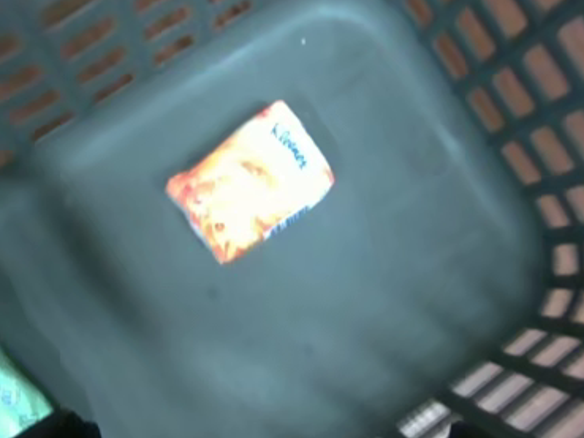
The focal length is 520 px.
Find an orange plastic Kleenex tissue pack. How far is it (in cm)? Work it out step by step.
Pixel: (260, 179)
Endpoints: (193, 226), (312, 141)
Size in the image = √((312 − 193)² + (226 − 141)²) = 146 px
Physical size ≈ 7.5 cm
Distance from the camera = focal length × physical size ÷ size in the image = 520 × 7.5 ÷ 146 = 26.7 cm
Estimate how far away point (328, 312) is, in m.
0.291
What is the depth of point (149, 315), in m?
0.281
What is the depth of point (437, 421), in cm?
26.1
